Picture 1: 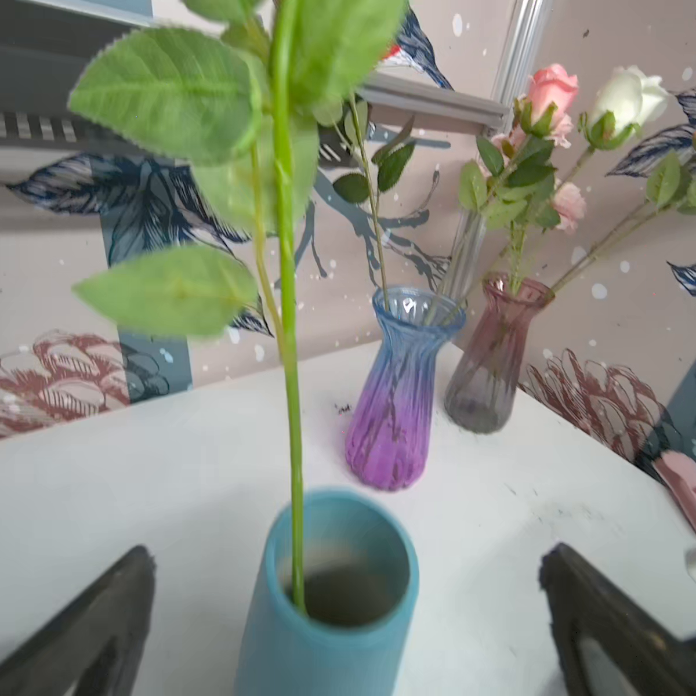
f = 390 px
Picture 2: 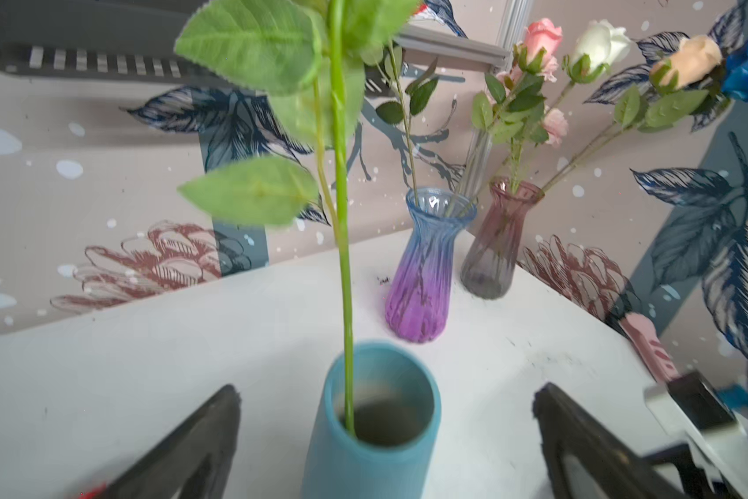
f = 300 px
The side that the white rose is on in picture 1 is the right.
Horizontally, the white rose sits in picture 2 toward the right.
